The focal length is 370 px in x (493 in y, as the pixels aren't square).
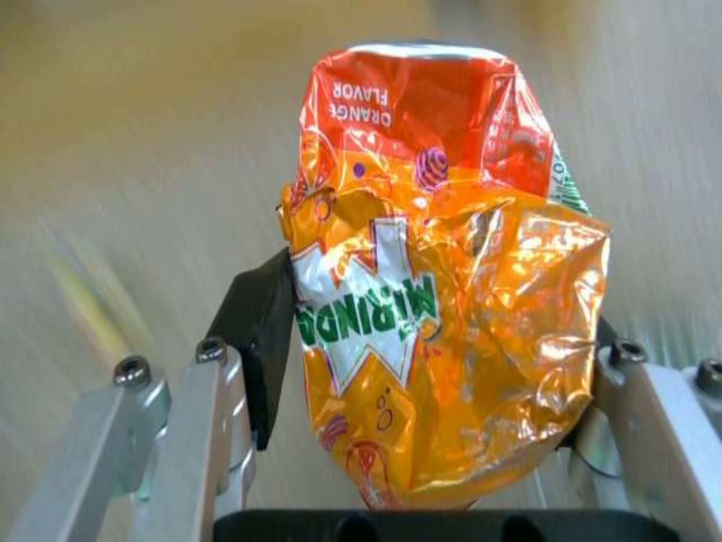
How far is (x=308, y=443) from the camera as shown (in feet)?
0.771

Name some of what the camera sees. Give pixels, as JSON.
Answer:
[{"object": "crushed orange soda can", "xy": [444, 302]}]
